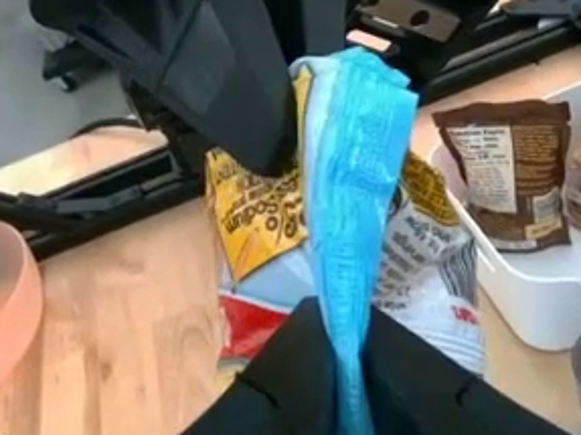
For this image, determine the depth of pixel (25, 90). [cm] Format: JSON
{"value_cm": 271.1}
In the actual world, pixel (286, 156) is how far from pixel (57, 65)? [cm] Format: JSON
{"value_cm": 279.6}
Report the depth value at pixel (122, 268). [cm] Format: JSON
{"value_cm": 56.8}
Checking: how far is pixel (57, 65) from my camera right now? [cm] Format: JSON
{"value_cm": 266.5}
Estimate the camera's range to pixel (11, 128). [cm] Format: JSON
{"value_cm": 250.5}
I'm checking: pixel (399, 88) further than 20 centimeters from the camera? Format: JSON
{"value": false}
